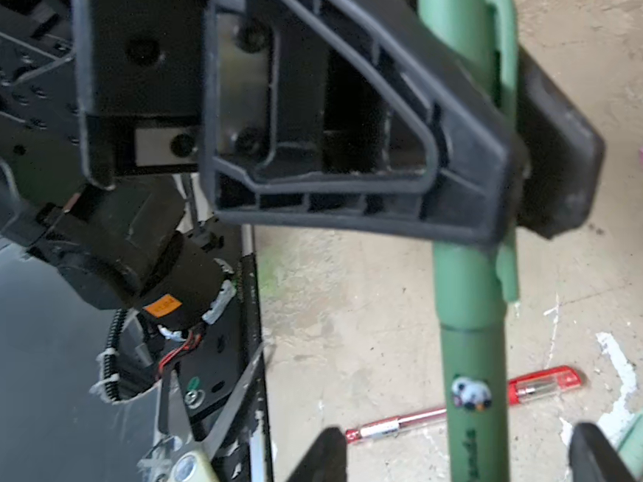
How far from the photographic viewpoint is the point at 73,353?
55.7 centimetres

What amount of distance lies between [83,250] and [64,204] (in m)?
0.029

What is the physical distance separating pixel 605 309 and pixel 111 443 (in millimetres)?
380

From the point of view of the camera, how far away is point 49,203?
36.4cm

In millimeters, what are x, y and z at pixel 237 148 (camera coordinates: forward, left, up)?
(119, 17, 20)

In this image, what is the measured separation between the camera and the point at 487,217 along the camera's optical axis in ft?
0.237

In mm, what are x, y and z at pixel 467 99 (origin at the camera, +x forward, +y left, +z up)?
(71, -22, 20)

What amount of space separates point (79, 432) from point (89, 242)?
0.185 metres

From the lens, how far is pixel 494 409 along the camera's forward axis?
8.2cm

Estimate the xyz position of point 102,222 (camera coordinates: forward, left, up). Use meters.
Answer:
(0.378, 0.137, 0.015)

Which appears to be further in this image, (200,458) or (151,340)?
(151,340)

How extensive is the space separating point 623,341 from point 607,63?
0.774 ft

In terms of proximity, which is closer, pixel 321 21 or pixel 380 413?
pixel 321 21

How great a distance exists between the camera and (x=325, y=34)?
0.090 m

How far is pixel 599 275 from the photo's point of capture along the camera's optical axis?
0.942 feet

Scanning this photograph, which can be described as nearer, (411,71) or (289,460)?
(411,71)

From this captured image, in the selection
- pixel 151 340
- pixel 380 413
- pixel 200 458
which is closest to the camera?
pixel 380 413

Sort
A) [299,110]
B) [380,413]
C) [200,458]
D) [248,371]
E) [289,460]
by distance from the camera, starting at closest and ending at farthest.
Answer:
[299,110] → [380,413] → [289,460] → [200,458] → [248,371]

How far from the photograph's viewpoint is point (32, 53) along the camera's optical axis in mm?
223

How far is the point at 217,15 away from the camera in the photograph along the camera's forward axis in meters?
0.108

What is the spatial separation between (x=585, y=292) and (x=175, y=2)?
271 mm

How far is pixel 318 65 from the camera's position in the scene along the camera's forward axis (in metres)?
0.109

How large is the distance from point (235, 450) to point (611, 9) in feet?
1.520
